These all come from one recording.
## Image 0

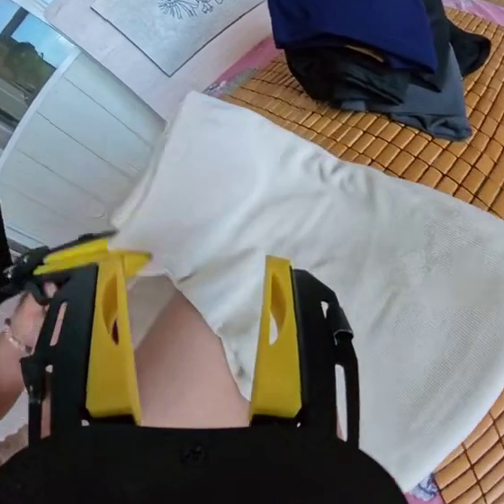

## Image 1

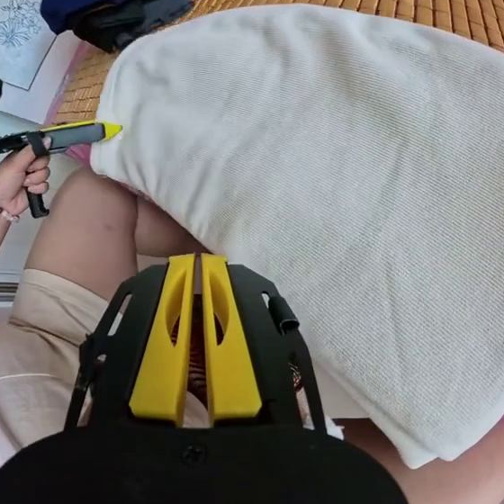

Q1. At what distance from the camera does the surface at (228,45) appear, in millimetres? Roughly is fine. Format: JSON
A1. {"result_mm": 215}

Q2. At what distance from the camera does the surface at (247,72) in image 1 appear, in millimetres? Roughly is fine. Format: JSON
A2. {"result_mm": 209}

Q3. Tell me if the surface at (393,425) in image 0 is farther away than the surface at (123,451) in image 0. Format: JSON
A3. {"result": true}

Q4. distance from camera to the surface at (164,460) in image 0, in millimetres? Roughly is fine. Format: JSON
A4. {"result_mm": 39}

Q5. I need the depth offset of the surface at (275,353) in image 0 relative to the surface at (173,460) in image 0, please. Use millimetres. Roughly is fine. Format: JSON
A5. {"result_mm": 36}

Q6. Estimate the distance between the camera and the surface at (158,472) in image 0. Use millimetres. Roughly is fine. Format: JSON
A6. {"result_mm": 37}

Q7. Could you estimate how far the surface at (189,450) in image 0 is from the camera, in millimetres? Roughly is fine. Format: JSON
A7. {"result_mm": 43}

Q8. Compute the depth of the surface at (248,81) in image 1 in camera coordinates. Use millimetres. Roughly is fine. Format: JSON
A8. {"result_mm": 210}

